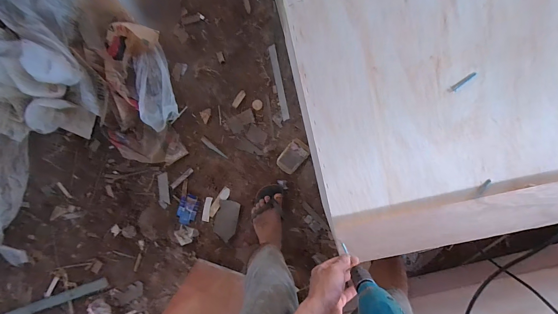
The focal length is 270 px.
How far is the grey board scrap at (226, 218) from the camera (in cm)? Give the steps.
Opposite edges: (234, 201), (224, 241)
Real span ≈ 15.9 cm
Span in pixels = sqrt((234 - 224)^2 + (241 - 201)^2) = 41 px
Depth = focal length * real span / span in pixels = 270 * 15.9 / 41 = 104.7 cm
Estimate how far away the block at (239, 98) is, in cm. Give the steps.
Opposite edges: (244, 90), (233, 107)
Real span ≈ 7.2 cm
Span in pixels = sqrt((244 - 233)^2 + (107 - 90)^2) = 20 px
Depth = focal length * real span / span in pixels = 270 * 7.2 / 20 = 97.2 cm
